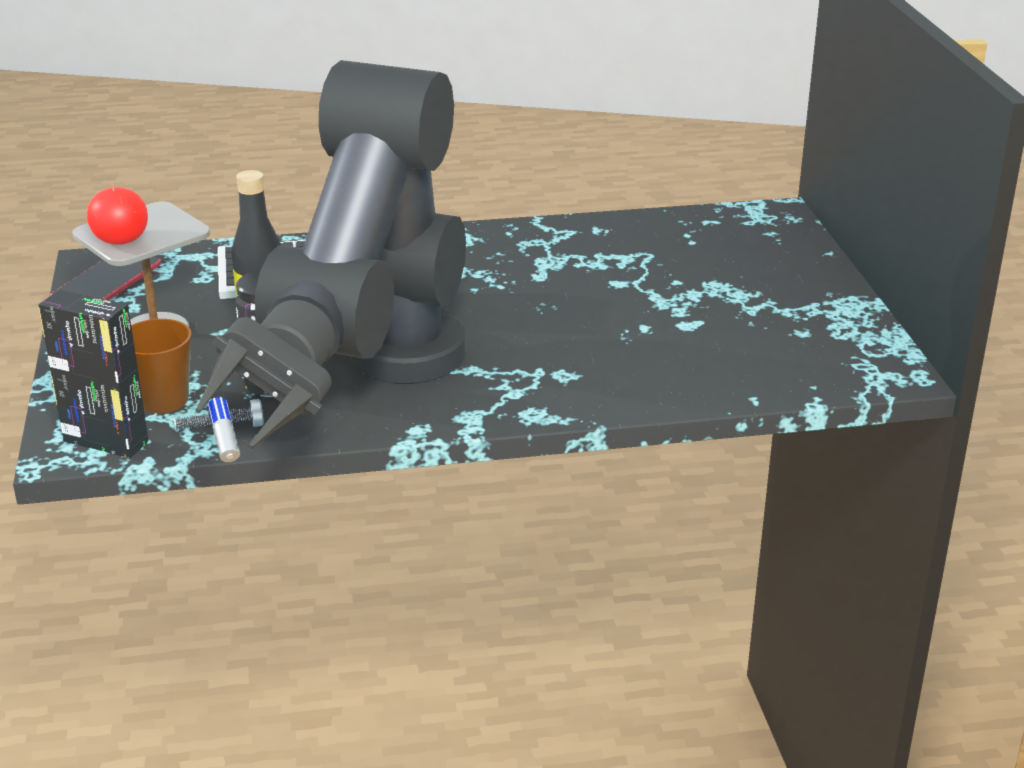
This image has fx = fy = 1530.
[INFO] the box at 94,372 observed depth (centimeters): 163
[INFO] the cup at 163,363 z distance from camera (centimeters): 171
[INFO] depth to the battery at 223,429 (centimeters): 140
